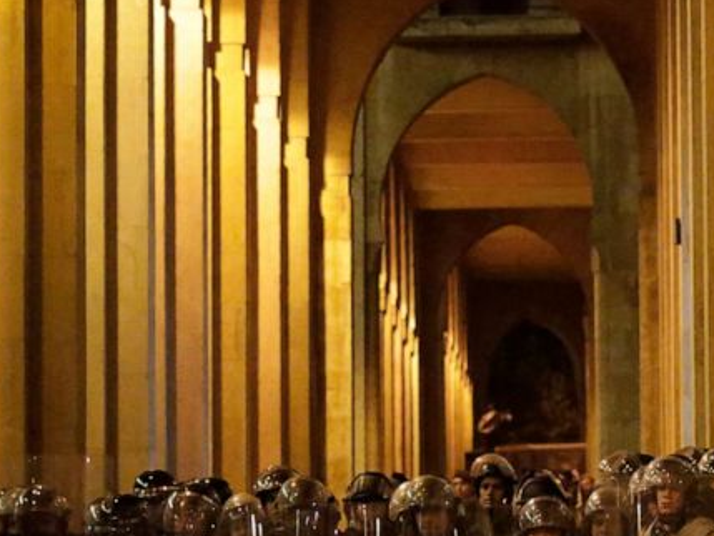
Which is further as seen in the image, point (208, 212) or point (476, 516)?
point (208, 212)

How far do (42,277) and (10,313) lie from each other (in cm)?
53

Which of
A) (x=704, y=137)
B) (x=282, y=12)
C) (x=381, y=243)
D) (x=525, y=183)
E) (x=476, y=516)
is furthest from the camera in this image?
(x=525, y=183)

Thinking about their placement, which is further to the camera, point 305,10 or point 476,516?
point 305,10

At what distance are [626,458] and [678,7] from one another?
23.3 feet

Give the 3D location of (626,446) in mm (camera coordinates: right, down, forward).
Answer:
(3652, 2423, 37396)

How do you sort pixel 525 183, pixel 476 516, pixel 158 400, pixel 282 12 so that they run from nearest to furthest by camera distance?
pixel 476 516
pixel 158 400
pixel 282 12
pixel 525 183

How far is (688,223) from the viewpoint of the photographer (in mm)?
21187

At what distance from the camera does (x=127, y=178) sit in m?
21.3

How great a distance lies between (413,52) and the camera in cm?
4028

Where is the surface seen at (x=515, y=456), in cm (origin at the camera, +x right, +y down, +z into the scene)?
(398, 475, 6955)

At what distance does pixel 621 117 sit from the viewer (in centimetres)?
3990

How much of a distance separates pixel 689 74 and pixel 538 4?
20.2 metres

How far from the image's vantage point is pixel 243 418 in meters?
26.4

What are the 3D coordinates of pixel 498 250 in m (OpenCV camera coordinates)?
(3.43, -0.42, 67.07)

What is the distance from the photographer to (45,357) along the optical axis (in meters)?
18.5

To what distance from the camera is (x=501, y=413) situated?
70431 millimetres

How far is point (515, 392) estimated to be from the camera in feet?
236

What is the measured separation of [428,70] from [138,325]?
1966 cm

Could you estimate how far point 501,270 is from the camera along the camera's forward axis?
231ft

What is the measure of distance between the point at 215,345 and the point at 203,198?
1.86 m

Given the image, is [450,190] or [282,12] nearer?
[282,12]

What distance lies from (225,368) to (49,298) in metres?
8.04
